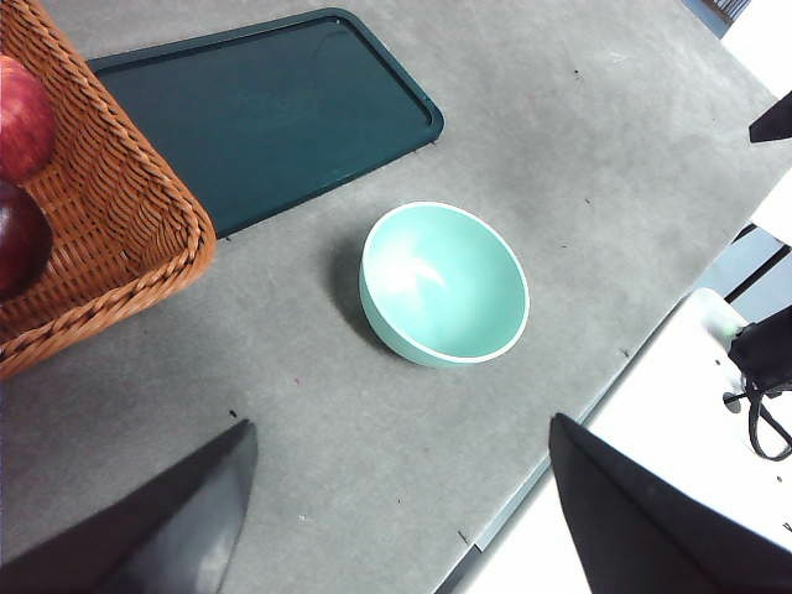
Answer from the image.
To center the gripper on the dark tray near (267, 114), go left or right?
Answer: left
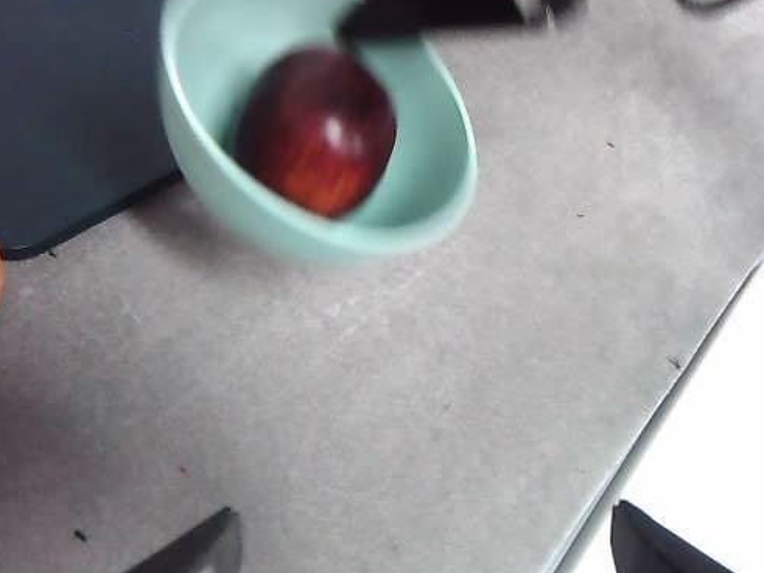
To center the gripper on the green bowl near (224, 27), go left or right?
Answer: left
